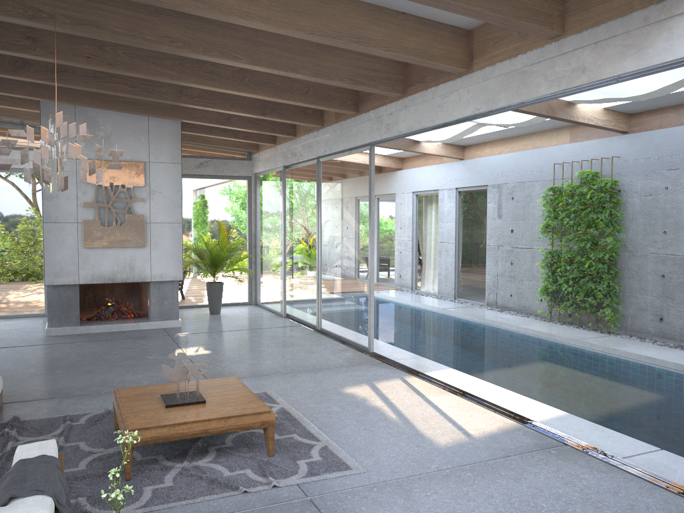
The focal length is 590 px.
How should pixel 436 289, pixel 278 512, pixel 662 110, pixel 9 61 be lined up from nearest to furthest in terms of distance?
pixel 278 512, pixel 9 61, pixel 662 110, pixel 436 289

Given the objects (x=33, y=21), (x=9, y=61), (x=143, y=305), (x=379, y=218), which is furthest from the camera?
(x=379, y=218)

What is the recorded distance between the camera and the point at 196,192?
11.9m

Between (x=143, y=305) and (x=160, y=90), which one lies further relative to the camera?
(x=143, y=305)

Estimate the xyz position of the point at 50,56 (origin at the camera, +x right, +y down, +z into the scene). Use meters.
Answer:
(-3.04, -2.08, 6.17)

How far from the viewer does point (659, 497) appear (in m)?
3.73

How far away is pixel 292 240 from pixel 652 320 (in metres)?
5.89

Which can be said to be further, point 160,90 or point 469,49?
point 160,90

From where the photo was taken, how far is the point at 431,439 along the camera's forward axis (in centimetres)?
471

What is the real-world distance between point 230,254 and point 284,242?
3.30ft

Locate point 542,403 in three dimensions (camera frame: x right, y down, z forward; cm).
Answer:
(192, 141, 568)

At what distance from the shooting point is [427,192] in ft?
46.4

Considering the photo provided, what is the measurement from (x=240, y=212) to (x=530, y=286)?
592 centimetres

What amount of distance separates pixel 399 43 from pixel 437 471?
11.6 feet

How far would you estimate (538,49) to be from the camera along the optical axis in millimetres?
4704

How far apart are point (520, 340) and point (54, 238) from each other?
284 inches

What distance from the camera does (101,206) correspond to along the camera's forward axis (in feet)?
30.0

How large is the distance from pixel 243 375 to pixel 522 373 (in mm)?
3274

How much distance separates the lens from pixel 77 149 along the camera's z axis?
4005mm

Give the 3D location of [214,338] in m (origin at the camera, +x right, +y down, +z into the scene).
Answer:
(-1.89, 1.22, 8.82)

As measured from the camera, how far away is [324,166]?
9134 millimetres

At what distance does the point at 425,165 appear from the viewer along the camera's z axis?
14.3m

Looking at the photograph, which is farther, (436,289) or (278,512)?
(436,289)
